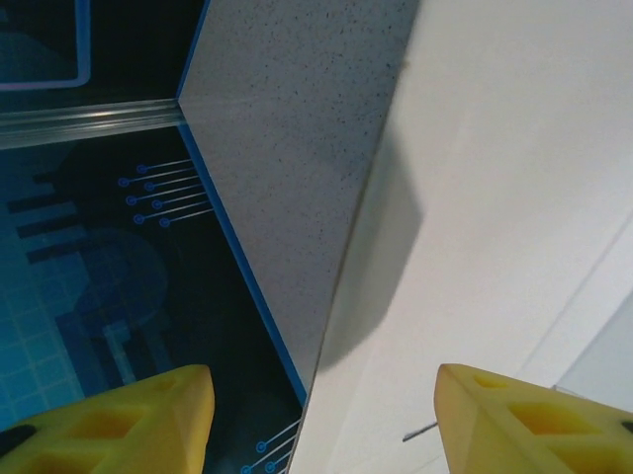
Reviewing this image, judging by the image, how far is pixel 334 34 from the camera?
0.372 meters

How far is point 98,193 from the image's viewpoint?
2.162ft

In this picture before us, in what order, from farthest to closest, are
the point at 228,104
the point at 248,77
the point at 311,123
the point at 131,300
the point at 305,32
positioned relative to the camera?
1. the point at 131,300
2. the point at 228,104
3. the point at 248,77
4. the point at 311,123
5. the point at 305,32

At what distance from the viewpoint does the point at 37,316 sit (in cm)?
56.2

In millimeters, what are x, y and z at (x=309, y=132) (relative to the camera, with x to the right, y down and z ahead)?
(-10, -125, 446)

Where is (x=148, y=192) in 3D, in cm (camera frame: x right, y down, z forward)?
(-30.7, -8.9, 70.1)

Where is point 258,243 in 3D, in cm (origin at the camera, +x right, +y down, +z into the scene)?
(-9.6, 0.4, 62.9)

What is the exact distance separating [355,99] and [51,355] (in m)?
0.551

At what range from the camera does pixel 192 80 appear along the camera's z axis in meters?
0.642

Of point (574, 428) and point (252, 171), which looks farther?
point (252, 171)

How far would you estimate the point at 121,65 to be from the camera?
614 mm

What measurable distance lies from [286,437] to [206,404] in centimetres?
66.9

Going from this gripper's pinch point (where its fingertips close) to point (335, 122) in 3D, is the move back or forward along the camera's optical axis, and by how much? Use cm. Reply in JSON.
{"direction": "forward", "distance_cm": 31.4}

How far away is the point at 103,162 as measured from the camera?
67.9 cm

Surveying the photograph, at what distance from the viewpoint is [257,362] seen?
2.300 ft

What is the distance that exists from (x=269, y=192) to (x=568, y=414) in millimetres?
511

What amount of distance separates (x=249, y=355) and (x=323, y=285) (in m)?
0.268

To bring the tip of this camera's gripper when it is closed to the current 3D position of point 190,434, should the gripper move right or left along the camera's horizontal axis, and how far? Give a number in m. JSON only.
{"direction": "left", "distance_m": 0.028}

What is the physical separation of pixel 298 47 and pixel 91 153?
0.458m

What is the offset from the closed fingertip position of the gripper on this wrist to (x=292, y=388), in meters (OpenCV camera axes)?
(-0.049, 0.240, 0.624)

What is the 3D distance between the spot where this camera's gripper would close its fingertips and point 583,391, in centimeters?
28.4

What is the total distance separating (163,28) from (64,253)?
38.1 cm

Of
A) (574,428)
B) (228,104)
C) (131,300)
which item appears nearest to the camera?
(574,428)

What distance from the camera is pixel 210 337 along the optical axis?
674 millimetres

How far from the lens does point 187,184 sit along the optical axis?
74.4cm

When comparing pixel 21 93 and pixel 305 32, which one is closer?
pixel 305 32

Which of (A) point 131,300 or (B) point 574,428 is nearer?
(B) point 574,428
